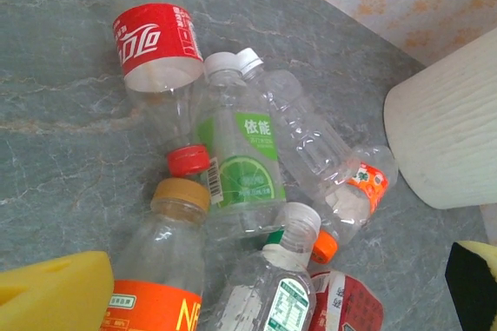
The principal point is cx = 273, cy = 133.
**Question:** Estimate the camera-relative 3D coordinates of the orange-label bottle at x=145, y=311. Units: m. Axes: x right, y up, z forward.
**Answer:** (-0.069, -0.095, 0.181)

